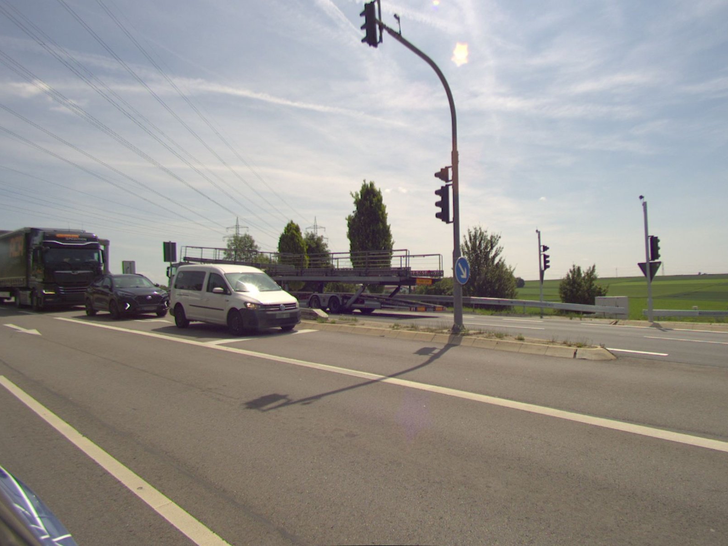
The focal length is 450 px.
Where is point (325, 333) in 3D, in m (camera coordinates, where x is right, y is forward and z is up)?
(-0.95, 11.56, -1.48)

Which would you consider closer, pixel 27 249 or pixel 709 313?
pixel 27 249

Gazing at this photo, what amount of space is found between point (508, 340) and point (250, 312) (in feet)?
20.0

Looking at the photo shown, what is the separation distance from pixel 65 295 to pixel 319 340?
17254 millimetres

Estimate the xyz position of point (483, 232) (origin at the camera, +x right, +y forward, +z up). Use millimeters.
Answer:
(8053, 30041, 2614)

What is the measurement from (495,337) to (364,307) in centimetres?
1095

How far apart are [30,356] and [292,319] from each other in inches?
212

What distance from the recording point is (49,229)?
2370 centimetres

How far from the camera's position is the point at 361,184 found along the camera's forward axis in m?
35.1

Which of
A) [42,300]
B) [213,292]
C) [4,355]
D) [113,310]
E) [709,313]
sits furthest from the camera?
[709,313]

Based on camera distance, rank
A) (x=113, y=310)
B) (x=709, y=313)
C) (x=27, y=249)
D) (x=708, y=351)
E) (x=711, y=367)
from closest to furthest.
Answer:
(x=711, y=367) → (x=708, y=351) → (x=113, y=310) → (x=27, y=249) → (x=709, y=313)

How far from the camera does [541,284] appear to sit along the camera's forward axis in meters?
23.9

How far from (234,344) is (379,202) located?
26058mm

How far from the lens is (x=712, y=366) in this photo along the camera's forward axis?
6867 mm

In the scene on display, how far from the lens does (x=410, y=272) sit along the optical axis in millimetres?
18175

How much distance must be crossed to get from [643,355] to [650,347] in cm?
175

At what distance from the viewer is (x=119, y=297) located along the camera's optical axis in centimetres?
1677

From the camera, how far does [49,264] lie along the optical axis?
21423 millimetres

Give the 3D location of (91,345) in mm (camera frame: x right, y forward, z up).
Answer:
(-6098, 10515, -1570)

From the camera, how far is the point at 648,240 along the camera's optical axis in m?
15.7

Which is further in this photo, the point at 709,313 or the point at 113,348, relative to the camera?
the point at 709,313

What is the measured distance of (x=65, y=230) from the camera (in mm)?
24219

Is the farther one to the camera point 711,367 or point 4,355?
point 4,355
